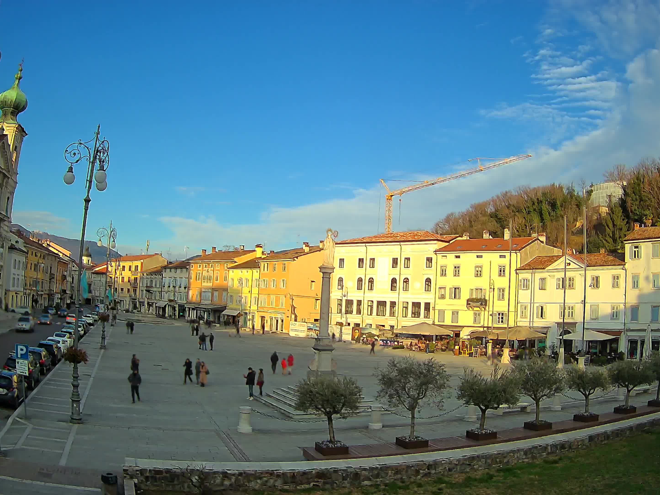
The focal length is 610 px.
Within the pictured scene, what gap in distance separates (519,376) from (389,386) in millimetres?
4827

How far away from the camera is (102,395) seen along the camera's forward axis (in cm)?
2457

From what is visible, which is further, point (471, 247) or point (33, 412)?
point (471, 247)

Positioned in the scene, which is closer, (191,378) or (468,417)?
(468,417)

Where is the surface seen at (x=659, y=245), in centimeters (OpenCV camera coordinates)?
(2706, -19, 4888)

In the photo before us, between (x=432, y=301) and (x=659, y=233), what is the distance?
76.7 feet

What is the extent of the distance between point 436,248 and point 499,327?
38.8 ft

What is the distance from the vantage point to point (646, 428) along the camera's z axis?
20.0m

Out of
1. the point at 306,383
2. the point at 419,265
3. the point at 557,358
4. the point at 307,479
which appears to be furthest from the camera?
the point at 419,265

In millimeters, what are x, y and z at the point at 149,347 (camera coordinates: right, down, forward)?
(-13563, 7504, 46822)

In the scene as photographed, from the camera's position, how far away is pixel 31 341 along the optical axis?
4469 centimetres

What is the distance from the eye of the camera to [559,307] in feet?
180

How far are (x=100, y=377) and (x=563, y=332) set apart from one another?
1247 inches

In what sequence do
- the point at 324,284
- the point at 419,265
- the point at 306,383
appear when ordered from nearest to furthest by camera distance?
the point at 306,383 < the point at 324,284 < the point at 419,265

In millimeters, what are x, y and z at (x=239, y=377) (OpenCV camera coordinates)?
(-4766, 6879, 32613)

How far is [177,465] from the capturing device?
44.2 feet

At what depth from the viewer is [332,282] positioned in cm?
7240

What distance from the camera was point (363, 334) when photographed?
63373mm

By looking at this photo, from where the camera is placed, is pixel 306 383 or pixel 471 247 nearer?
pixel 306 383

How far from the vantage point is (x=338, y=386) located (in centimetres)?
1578

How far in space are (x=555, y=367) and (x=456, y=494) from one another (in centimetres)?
850

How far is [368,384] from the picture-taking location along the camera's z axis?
100.0 feet

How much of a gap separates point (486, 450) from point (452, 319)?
47932 mm
